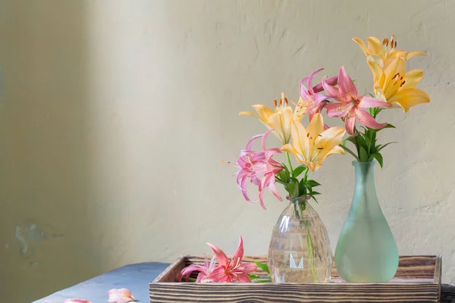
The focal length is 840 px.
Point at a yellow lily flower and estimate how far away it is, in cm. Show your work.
Location: (384, 51)
Edge pixels: (353, 39), (424, 54)
Size in the image = √((424 - 353)² + (54 - 39)²) = 73 px
True size ≈ 12.5 cm
Depth = focal length · true size / size in the image = 840 · 12.5 / 73 = 143.8 cm
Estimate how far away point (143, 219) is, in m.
1.918
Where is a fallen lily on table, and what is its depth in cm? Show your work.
Location: (223, 267)
Edge pixels: (181, 271), (265, 264)
Size in the image = √((265 - 181)² + (271 - 264)²) = 84 px
True size ≈ 15.0 cm
Depth = focal length · true size / size in the image = 840 · 15.0 / 84 = 150.0 cm
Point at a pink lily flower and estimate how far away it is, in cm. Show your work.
Location: (258, 169)
Edge pixels: (258, 135), (261, 206)
Size in the image = √((261 - 258)² + (206 - 135)²) = 71 px
True size ≈ 12.4 cm
Depth = focal length · true size / size in the image = 840 · 12.4 / 71 = 146.7 cm
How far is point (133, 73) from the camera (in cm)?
191.1
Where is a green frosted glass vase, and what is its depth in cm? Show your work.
Location: (365, 235)
Edge pixels: (364, 163), (367, 281)
Size in the image = √((367 - 364)² + (281 - 163)²) = 118 px
True size ≈ 20.3 cm
Depth = focal length · true size / size in the image = 840 · 20.3 / 118 = 144.5 cm
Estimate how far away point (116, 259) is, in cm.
194.5
